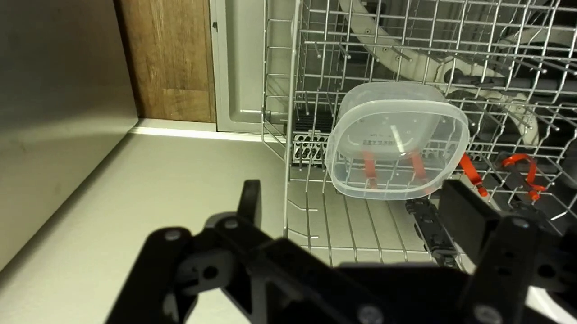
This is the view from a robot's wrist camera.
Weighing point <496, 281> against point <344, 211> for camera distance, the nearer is point <496, 281>.
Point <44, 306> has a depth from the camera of 0.579 m.
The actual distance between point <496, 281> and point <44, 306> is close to 0.728 m.
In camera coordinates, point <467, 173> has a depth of 0.521 m.
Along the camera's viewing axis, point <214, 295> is 0.601 m out.
